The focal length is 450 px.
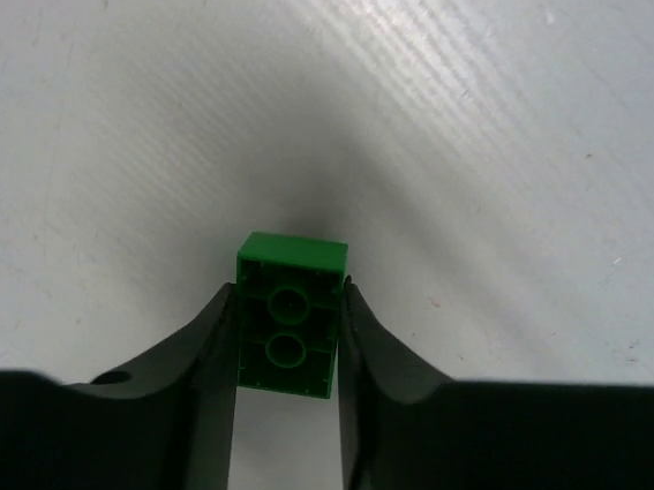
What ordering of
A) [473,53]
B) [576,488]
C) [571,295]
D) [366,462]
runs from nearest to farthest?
1. [576,488]
2. [366,462]
3. [473,53]
4. [571,295]

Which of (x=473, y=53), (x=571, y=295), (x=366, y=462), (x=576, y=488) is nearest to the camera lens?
(x=576, y=488)

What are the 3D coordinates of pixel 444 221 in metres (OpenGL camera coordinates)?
(0.039, 0.008, -0.152)

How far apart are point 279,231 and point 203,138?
39mm

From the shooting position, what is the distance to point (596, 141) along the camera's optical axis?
14.2cm

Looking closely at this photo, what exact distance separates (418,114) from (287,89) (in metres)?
0.041

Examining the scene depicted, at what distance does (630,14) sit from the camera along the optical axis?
131mm

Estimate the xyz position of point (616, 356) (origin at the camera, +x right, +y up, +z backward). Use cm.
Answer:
(10.6, -4.1, -16.7)

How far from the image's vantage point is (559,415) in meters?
0.033

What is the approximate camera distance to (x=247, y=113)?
0.141 meters

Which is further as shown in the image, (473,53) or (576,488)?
(473,53)

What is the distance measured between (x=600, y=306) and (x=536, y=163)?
0.191ft

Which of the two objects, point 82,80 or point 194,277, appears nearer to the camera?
point 82,80

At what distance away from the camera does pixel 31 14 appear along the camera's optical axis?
13.3 cm

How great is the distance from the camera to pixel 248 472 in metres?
0.189

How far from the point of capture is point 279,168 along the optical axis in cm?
14.7

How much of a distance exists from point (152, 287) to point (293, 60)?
9.3 centimetres

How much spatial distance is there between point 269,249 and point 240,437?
0.304 ft

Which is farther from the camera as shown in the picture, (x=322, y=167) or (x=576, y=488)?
(x=322, y=167)

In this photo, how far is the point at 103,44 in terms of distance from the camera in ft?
0.444

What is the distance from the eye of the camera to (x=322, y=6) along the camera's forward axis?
0.131m

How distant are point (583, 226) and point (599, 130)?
0.031 meters

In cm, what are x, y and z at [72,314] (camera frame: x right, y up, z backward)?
(-9.6, -2.6, -16.6)
